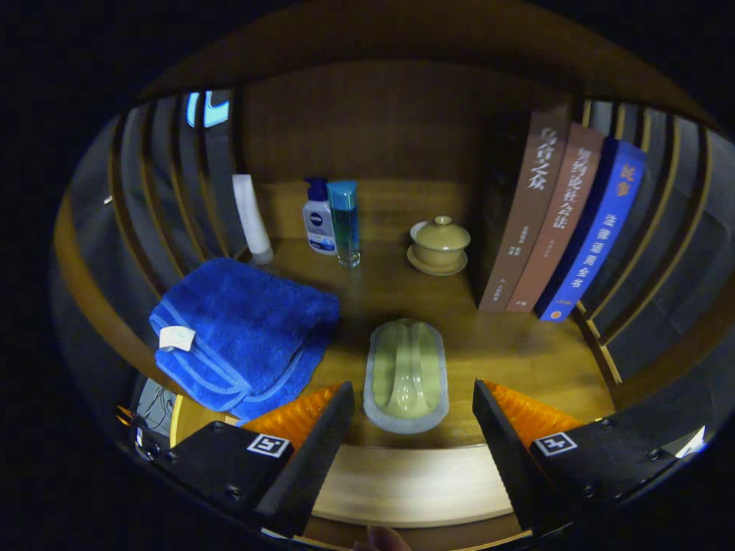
(1) If I'm looking through this camera, how far away is the blue towel @ [246, 332] (cm)?
Solution: around 20.6 cm
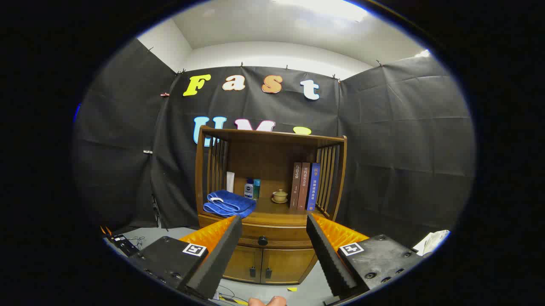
(2) If I'm looking through this camera, how far away is point [167, 140] (cm)?
Solution: around 103.7 cm
